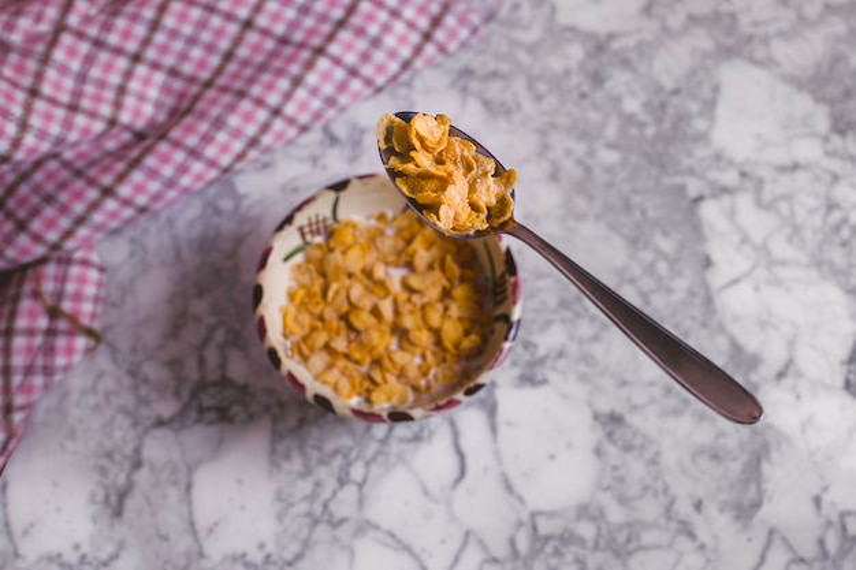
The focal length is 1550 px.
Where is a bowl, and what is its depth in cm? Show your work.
Position in the image: (316, 231)
Edge pixels: (261, 253), (507, 354)
Apparent size = sqrt((507 - 261)^2 + (354 - 253)^2) = 266 px
Physical size ≈ 13.3 cm
Distance from the camera = focal length * physical size / apparent size = 1550 * 13.3 / 266 = 77.5 cm
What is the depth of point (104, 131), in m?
0.835
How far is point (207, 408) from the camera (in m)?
0.808
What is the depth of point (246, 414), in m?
0.806
